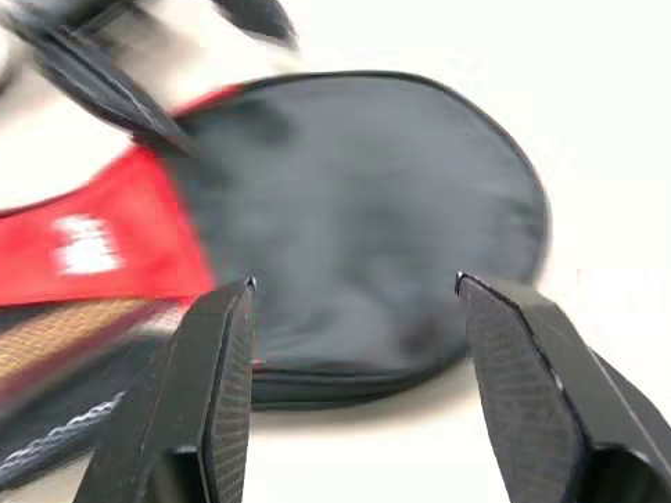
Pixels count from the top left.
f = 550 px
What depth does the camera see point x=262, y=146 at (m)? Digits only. 0.255
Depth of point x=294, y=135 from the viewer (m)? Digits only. 0.258
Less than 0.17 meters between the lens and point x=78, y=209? Nope.
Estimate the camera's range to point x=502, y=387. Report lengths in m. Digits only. 0.086
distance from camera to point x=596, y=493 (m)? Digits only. 0.066
